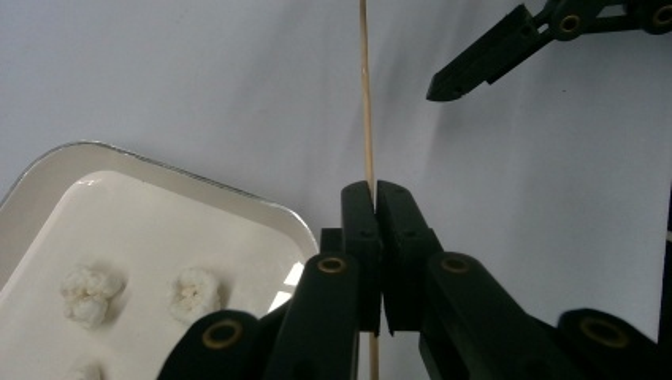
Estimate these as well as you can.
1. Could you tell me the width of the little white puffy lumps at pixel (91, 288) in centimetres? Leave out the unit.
2.2
